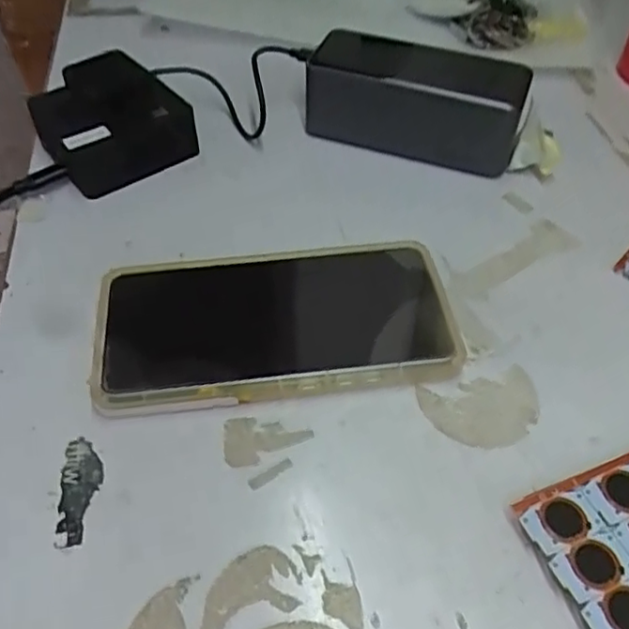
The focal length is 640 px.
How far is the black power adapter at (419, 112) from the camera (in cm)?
40.3
